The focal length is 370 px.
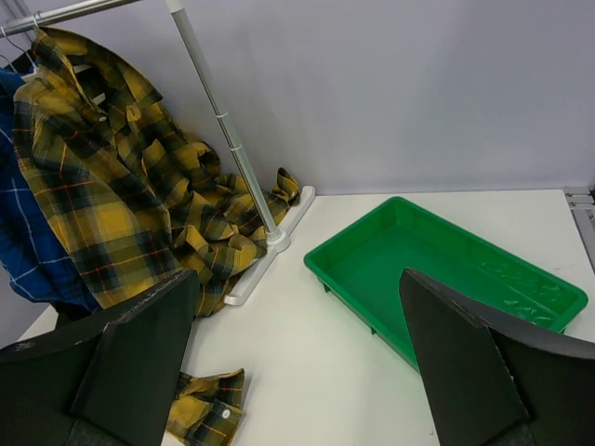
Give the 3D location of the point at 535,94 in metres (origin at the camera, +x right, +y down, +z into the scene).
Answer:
(0.423, -0.240, 0.649)

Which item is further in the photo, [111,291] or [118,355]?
[111,291]

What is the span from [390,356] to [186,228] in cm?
43.4

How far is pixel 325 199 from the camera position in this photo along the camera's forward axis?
903mm

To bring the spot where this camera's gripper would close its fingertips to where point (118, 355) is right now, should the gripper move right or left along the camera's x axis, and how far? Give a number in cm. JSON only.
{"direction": "left", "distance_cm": 4.2}

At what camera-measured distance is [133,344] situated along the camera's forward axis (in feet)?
0.31

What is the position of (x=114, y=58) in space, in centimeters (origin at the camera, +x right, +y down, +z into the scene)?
(-33.8, -30.6, 65.3)

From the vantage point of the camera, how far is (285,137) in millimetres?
866

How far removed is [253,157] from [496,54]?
570 mm

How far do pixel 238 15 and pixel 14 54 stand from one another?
450mm

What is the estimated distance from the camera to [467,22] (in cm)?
60.2

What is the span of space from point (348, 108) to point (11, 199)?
63.0cm

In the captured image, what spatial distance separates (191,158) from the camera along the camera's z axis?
855 mm

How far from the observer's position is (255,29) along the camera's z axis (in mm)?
706

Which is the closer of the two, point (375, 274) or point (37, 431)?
point (37, 431)

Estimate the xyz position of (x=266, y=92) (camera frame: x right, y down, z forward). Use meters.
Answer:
(-0.076, -0.295, 0.794)

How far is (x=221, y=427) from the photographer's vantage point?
52.0 centimetres

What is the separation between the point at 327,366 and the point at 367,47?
569mm

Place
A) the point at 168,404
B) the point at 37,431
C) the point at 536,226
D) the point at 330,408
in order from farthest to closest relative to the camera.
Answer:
the point at 536,226 → the point at 330,408 → the point at 168,404 → the point at 37,431

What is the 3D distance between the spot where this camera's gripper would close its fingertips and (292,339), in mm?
507

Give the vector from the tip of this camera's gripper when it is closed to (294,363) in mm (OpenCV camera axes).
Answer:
(-10, 203, 440)

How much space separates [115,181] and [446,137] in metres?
0.64

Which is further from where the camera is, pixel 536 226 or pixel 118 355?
pixel 536 226

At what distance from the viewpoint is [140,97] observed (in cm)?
67.9

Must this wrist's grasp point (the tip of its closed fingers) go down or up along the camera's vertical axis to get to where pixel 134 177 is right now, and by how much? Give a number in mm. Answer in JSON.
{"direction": "up", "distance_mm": 104}

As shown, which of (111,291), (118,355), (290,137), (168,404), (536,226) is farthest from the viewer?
(290,137)

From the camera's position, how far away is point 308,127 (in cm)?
82.8
